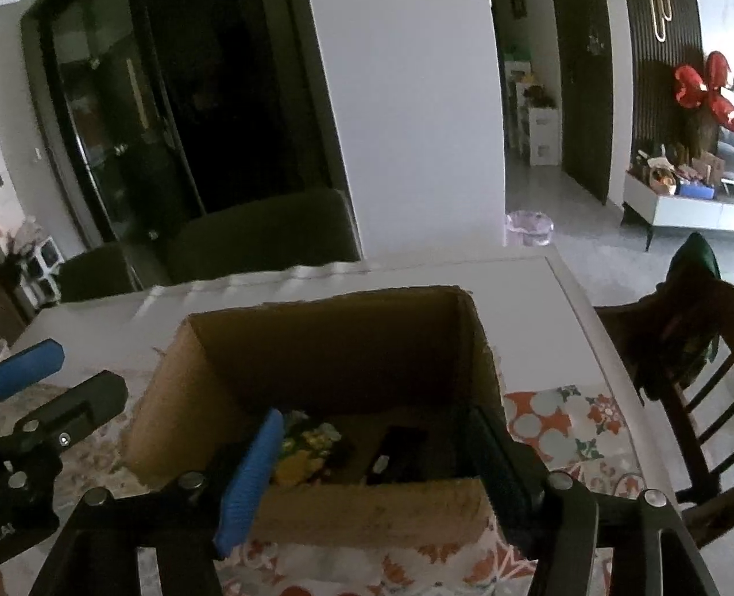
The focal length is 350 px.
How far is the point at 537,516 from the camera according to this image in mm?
60

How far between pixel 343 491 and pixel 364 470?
15.2 centimetres

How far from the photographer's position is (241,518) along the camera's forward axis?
0.225ft

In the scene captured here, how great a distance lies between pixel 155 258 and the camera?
170.3cm

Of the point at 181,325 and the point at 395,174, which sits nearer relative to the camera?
the point at 181,325

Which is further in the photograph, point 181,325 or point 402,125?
point 402,125

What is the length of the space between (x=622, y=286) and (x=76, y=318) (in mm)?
2180

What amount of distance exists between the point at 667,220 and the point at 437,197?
149.4 centimetres

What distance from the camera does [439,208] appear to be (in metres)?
1.317

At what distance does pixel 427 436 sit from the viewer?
29.6cm

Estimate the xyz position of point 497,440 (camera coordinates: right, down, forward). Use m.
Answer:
(0.037, 0.040, 0.089)

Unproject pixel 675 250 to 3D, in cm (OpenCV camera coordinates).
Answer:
(193.6, -33.2, 158.9)

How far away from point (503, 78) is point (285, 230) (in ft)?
11.528

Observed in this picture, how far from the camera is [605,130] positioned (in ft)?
6.302

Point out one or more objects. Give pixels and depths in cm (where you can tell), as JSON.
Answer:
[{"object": "wooden chair", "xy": [715, 355]}, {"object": "dark packet", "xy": [396, 453], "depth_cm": 28.5}, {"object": "yellow-and-black snack packet", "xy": [307, 447], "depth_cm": 28.2}, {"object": "open cardboard box", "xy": [324, 344], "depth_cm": 27.9}]

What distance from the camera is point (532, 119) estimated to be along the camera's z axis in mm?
2679

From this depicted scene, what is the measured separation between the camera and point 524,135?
292.4cm

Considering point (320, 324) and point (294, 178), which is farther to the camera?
point (294, 178)
